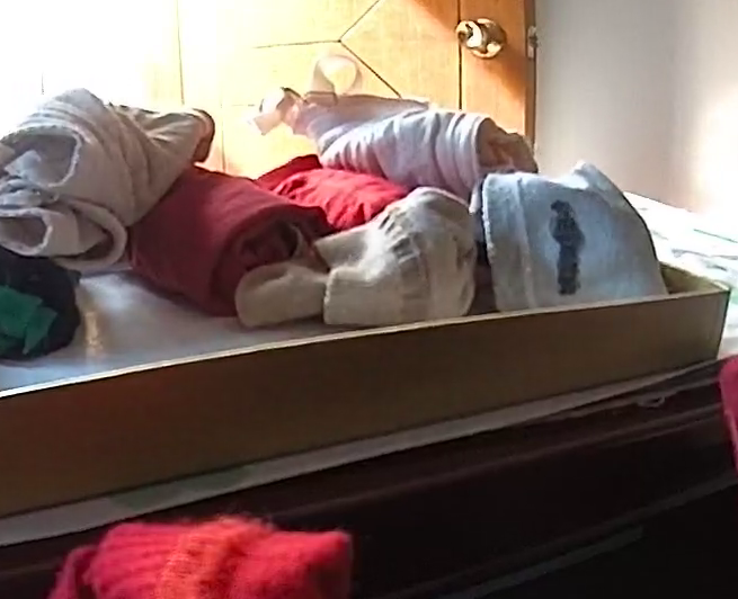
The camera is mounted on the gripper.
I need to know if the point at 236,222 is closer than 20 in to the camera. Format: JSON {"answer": true}
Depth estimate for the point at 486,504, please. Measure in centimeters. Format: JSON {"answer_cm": 17.5}
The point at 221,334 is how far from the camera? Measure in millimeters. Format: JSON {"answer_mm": 239}
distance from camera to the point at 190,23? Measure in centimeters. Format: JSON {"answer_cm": 132.1}
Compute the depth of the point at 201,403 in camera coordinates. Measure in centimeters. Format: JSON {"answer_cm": 14.3}
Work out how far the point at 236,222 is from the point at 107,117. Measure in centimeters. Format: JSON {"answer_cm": 6.8}
